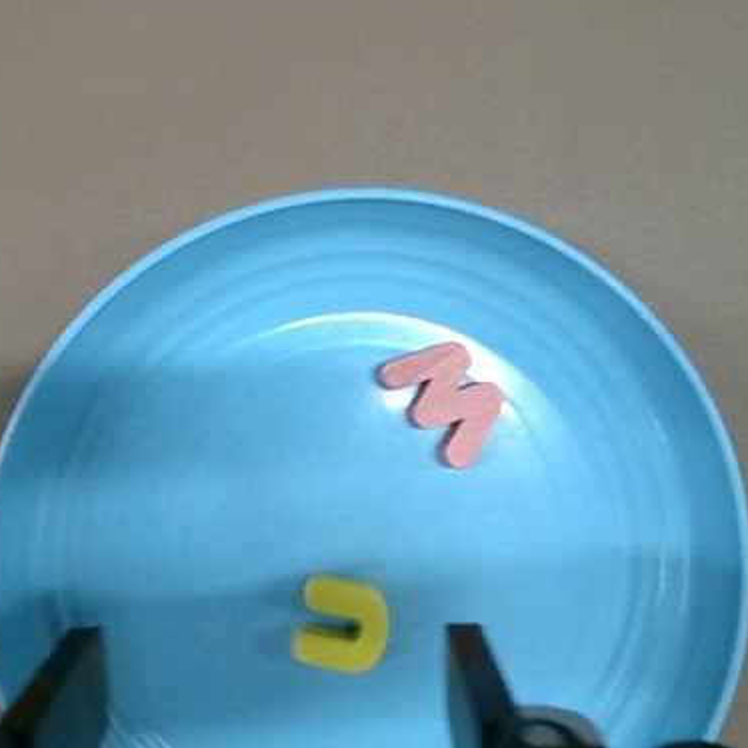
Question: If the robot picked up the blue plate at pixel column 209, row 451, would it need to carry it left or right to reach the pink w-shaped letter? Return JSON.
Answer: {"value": "right"}

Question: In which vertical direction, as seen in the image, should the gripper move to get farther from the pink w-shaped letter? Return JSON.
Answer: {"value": "down"}

